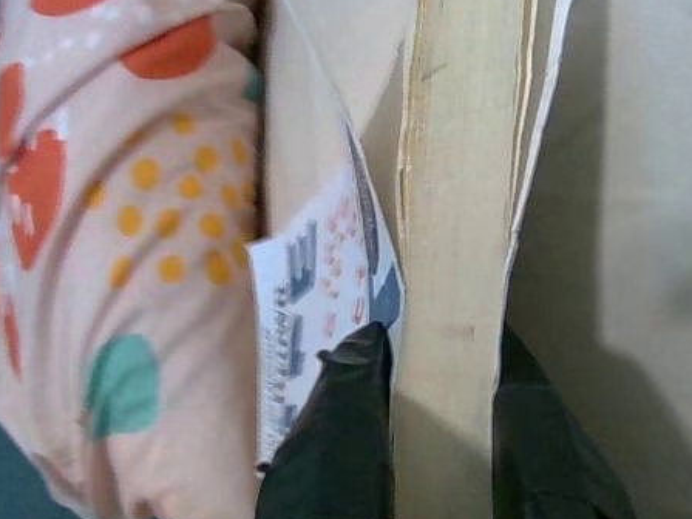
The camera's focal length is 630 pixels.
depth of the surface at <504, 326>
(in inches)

3.7 inches.

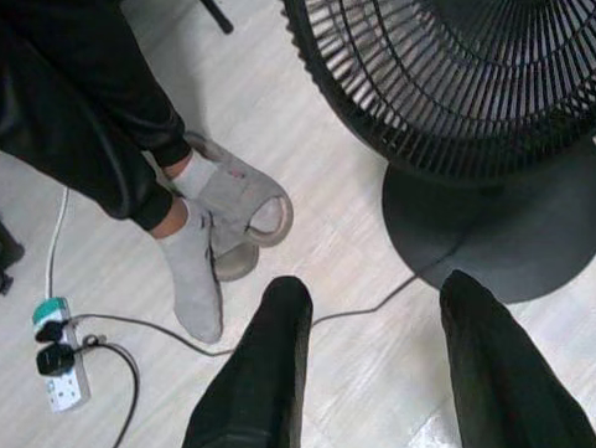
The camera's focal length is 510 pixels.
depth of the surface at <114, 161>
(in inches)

27.2 inches.

